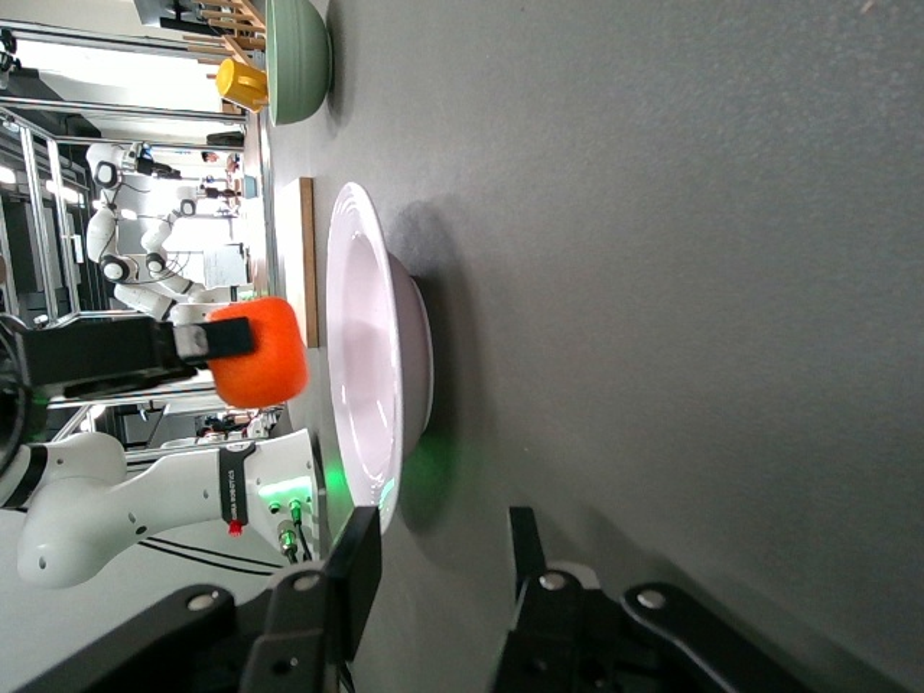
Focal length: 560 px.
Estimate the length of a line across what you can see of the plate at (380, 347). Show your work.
Actual size ≈ 16.7 cm
Edge pixels: (367, 194), (392, 516)
Size in pixels = sqrt((392 - 367)^2 + (516 - 194)^2) = 323 px
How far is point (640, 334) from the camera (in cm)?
15.5
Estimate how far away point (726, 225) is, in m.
0.12
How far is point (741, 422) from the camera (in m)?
0.12
